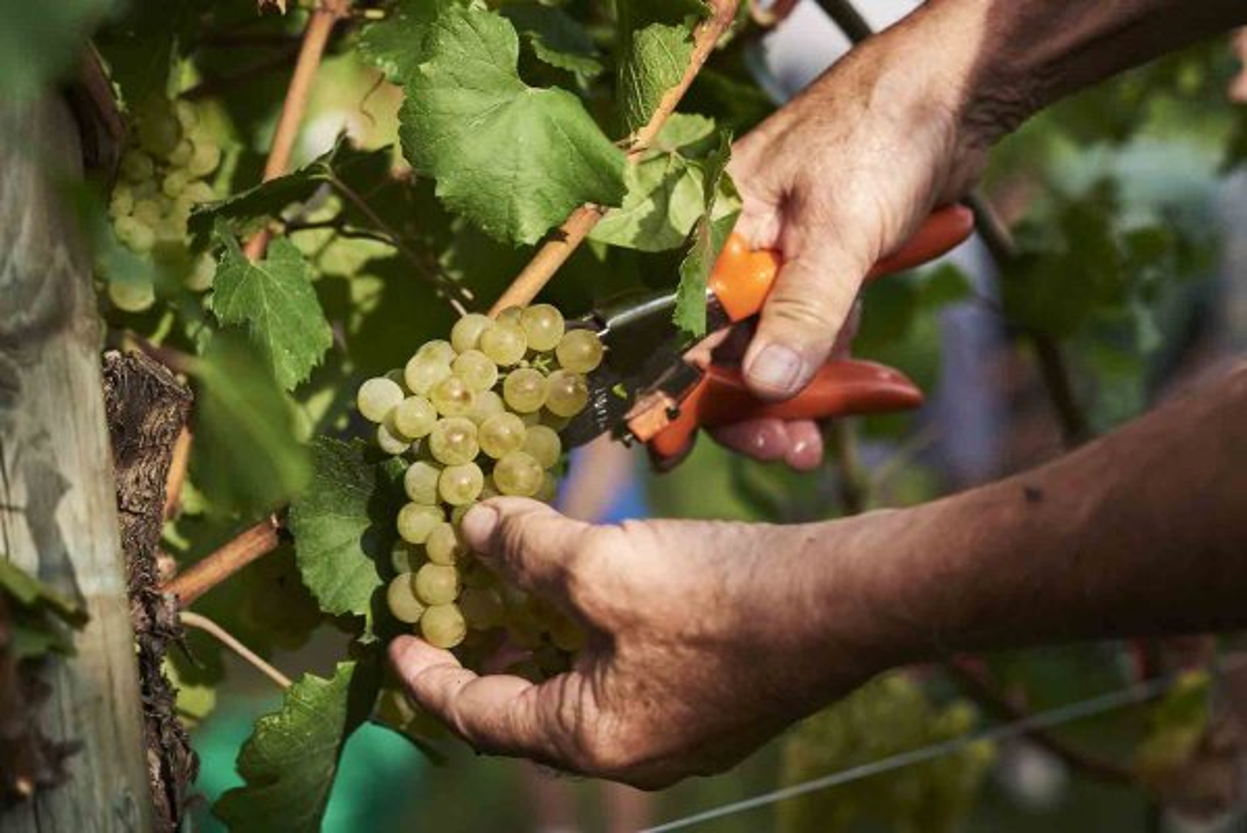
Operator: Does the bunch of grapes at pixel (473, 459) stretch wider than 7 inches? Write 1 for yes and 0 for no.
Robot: 0
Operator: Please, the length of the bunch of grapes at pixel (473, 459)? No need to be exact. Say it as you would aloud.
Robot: five inches
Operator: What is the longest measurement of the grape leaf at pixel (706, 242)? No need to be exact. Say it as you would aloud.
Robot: three inches
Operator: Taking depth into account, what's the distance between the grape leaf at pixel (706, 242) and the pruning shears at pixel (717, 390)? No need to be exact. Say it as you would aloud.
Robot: seven inches
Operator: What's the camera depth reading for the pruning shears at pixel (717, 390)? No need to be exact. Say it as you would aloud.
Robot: fifty inches
